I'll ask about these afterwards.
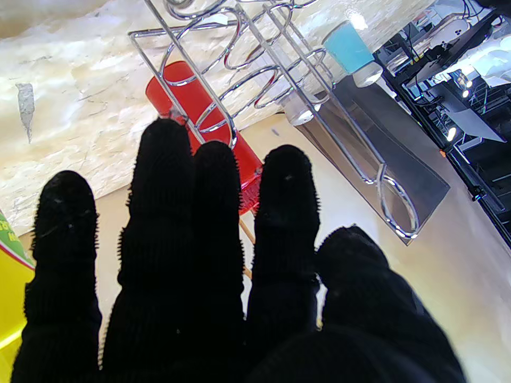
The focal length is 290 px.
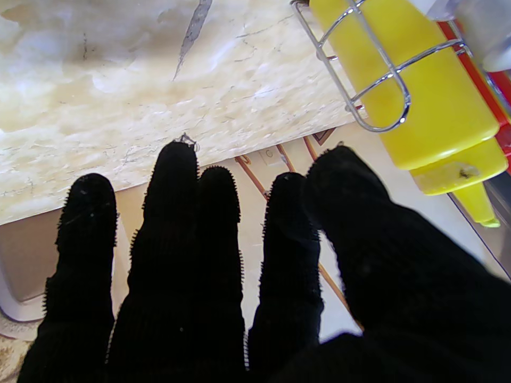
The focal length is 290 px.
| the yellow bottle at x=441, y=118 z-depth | 148 millimetres. |
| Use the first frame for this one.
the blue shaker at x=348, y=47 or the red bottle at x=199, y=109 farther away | The blue shaker. |
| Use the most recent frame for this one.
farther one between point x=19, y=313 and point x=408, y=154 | Point x=19, y=313. |
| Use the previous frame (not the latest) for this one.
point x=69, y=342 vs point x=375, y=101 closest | Point x=69, y=342. |
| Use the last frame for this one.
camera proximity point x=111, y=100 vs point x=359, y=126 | Point x=111, y=100. |
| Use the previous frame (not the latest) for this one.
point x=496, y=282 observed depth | 848 millimetres. |
